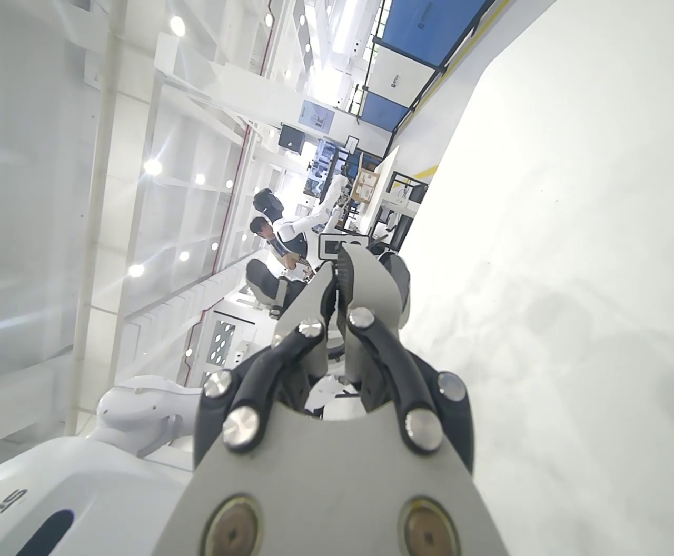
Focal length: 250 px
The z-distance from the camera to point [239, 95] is 442cm.
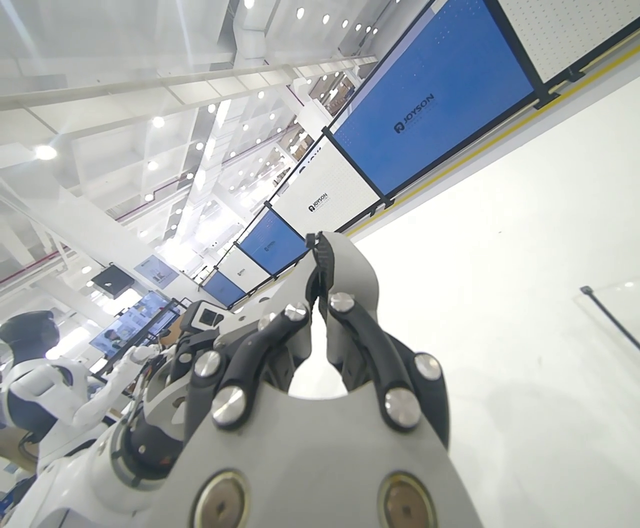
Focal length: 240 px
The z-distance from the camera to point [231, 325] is 18cm.
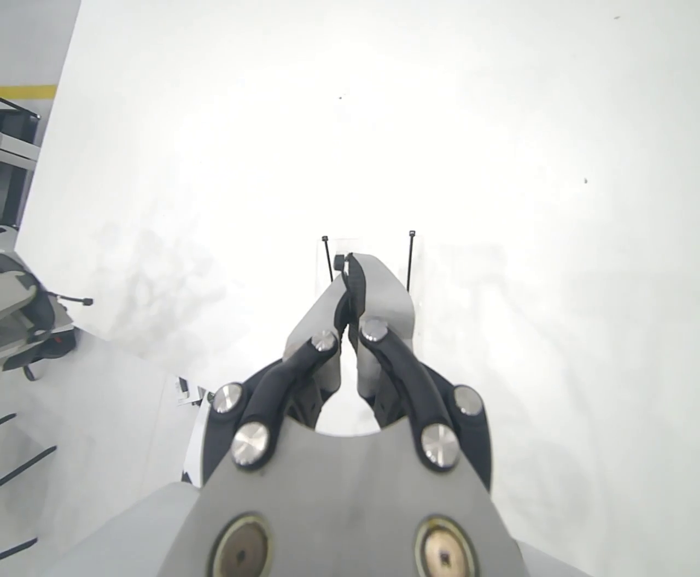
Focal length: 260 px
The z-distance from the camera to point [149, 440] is 122cm.
